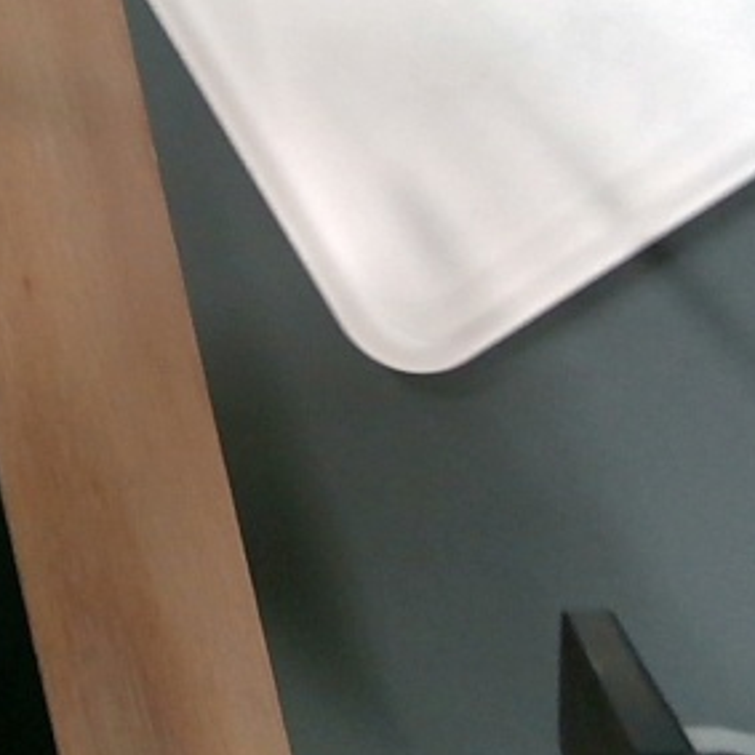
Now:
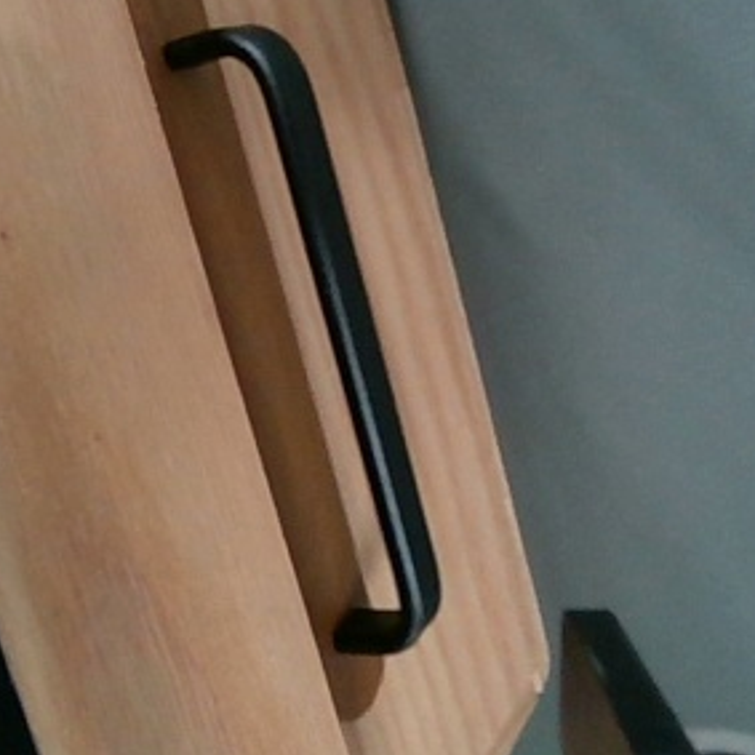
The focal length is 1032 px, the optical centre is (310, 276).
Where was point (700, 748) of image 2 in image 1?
on the gripper
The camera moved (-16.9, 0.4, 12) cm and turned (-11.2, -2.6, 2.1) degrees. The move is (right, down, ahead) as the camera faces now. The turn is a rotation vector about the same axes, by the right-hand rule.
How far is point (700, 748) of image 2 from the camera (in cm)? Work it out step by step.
In image 1: it moves with the camera, so can't triangulate
Depth by eye ~ 10.3 cm
